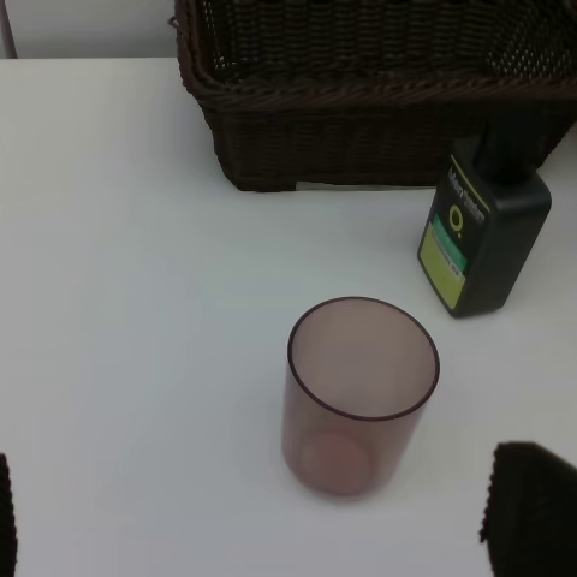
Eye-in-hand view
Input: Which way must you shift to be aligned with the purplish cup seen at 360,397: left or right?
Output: To line up with the purplish cup seen at 360,397, the gripper must shift right.
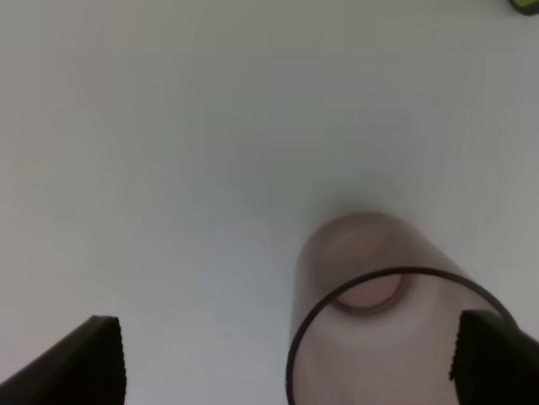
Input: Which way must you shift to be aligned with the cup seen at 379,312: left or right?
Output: To line up with the cup seen at 379,312, the gripper must shift right.
